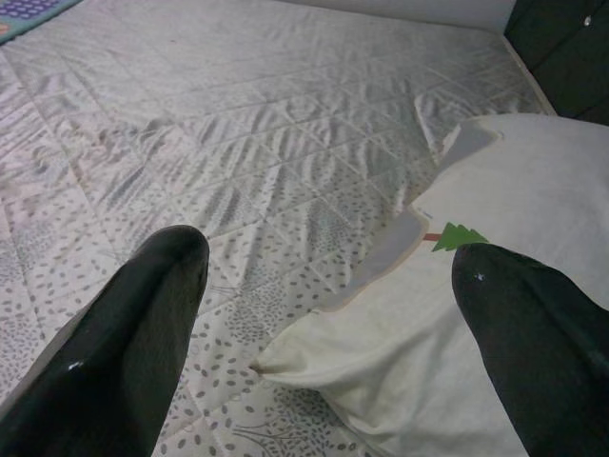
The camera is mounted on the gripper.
Query: How far is the surface at (190,60) from me, looking through this camera?
Result: 863 mm
Query: i need the depth for the surface at (316,169)
Result: 631 mm
Query: From where this photo was taken, how far away is the surface at (246,112)?
Result: 728 mm
Query: what depth is the surface at (251,249) at
Result: 499 mm
Query: Say the depth of the surface at (587,34).
Result: 788 mm
Query: whats closer to the camera the surface at (297,71) or the surface at (116,191)
Result: the surface at (116,191)
